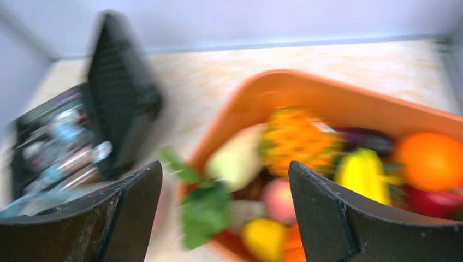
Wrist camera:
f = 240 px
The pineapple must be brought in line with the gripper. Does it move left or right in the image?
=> Left.
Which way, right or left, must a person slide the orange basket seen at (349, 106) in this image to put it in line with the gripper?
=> Left.
